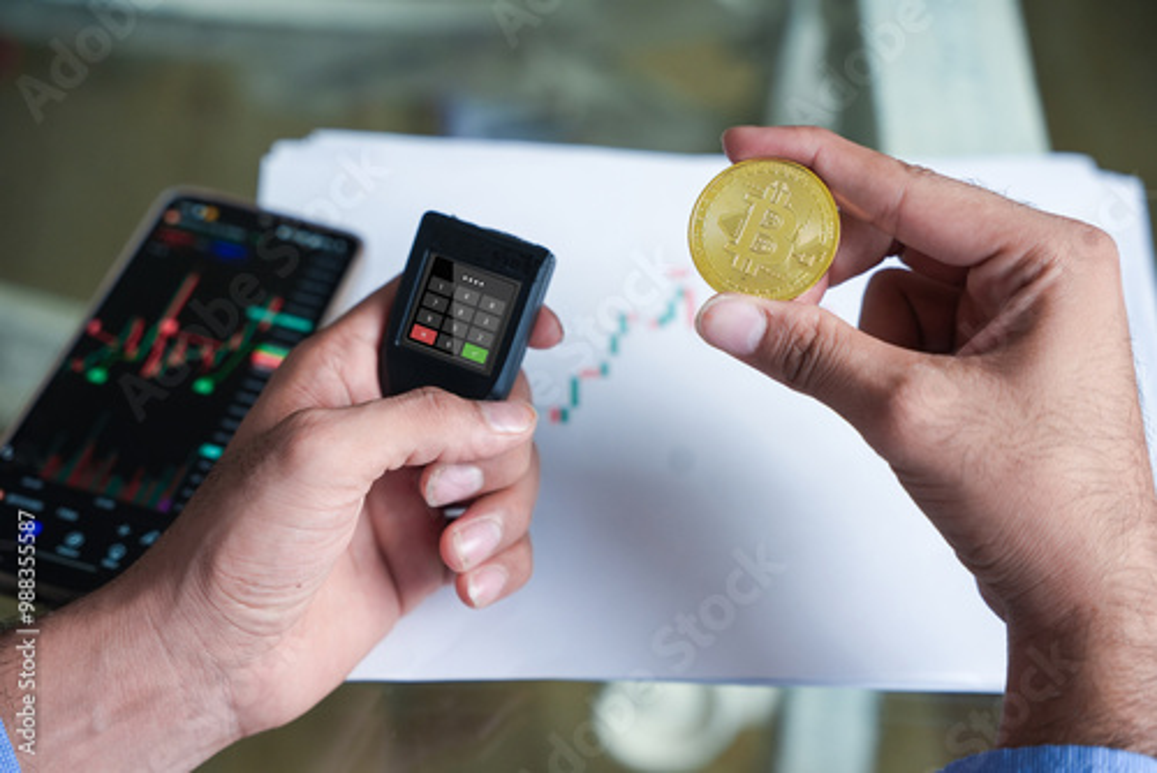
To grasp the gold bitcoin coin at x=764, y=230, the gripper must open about 1.6 inches.
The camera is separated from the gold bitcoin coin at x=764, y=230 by 17.1 inches.
